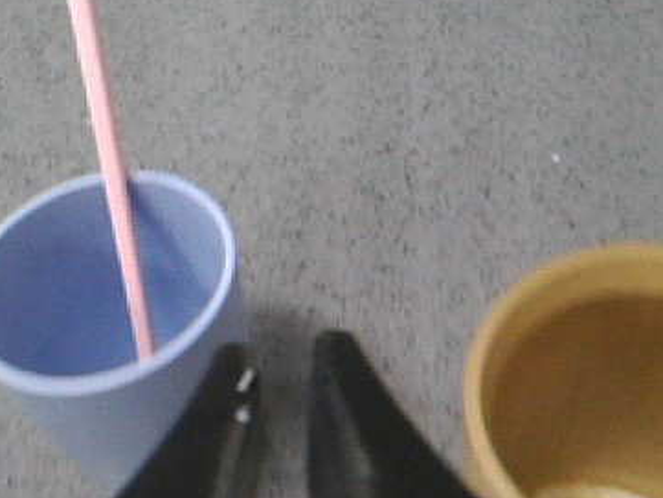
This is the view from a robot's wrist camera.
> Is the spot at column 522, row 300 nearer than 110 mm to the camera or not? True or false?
false
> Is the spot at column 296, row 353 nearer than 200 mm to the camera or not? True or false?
false
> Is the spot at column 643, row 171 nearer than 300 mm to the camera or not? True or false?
false
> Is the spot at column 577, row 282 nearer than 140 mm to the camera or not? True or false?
false
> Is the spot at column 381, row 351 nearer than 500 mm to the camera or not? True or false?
true
